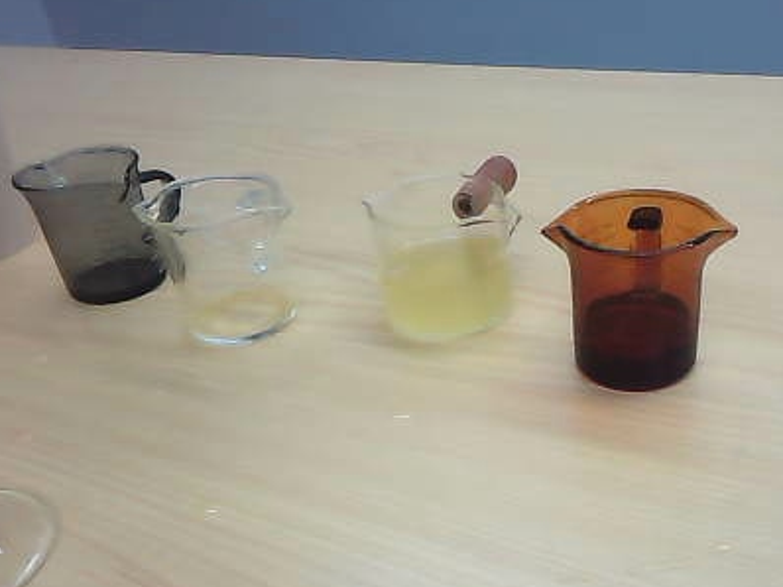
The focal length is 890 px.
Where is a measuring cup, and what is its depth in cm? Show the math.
Pixel: (445, 274)
Endpoints: (379, 269), (507, 244)
Span in the image = sqrt((507 - 379)**2 + (269 - 244)**2) = 130 px
Real span ~ 5.8 cm
Depth = focal length * real span / span in the image = 890 * 5.8 / 130 = 39.7 cm
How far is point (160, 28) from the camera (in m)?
0.875
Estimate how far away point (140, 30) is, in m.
0.887
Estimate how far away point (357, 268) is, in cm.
46.3
